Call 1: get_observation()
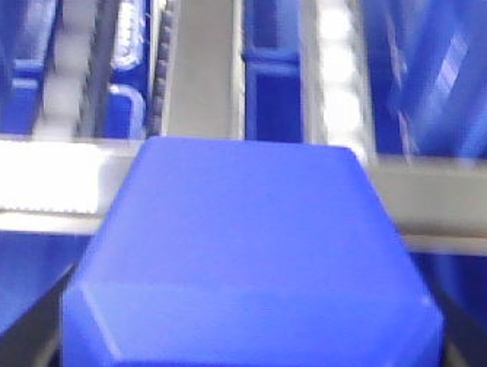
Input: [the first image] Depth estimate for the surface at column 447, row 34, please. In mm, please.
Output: About 349 millimeters.
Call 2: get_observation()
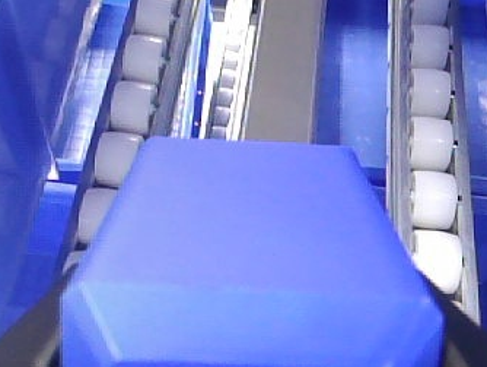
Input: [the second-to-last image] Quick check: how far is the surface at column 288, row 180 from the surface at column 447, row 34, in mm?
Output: About 252 millimeters.
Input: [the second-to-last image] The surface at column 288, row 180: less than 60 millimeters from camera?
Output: No.
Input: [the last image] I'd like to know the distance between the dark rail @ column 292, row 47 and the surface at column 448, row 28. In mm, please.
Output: About 117 millimeters.
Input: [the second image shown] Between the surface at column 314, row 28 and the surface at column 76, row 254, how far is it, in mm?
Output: About 179 millimeters.
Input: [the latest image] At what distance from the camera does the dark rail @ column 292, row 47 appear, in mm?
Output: About 397 millimeters.
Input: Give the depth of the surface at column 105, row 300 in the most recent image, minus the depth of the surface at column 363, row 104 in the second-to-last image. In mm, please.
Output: -371 millimeters.
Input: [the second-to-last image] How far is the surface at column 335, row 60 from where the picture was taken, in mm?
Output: About 464 millimeters.
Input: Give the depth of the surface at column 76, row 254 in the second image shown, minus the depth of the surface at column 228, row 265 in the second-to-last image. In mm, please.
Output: 269 millimeters.
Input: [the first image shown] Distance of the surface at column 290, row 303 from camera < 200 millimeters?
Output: Yes.
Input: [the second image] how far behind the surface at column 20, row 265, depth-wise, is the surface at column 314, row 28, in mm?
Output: About 66 millimeters.
